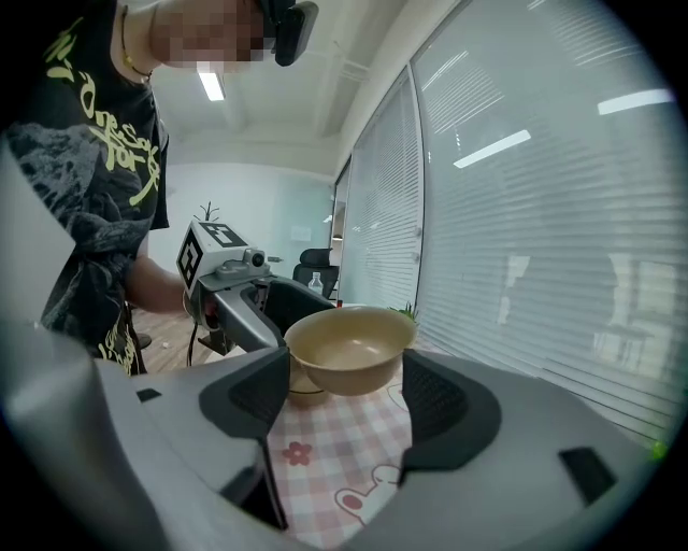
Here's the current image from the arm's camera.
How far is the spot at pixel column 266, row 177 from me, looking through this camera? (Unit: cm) 219.0 cm.
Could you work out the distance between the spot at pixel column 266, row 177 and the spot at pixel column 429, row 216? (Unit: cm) 260.3 cm.
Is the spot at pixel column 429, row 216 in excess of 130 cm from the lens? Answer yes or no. No.
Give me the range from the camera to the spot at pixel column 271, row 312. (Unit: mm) 220 mm.
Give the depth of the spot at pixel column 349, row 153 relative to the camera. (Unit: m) 1.679 m.
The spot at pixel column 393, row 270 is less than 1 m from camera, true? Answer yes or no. Yes.
